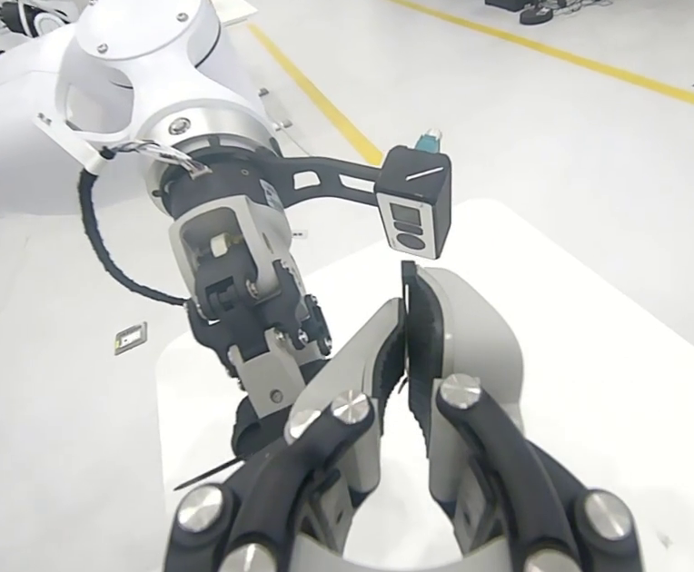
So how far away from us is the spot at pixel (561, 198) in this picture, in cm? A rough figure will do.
It's 160 cm away.
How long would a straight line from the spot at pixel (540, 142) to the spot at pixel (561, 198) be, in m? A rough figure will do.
Straight line: 0.48 m.
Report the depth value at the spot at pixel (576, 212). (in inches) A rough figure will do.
Depth: 60 in.
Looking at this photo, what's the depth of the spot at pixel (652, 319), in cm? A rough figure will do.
45 cm, roughly.
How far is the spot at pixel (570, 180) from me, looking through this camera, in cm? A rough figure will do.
Its depth is about 166 cm.
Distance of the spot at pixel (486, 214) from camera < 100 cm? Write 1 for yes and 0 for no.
1
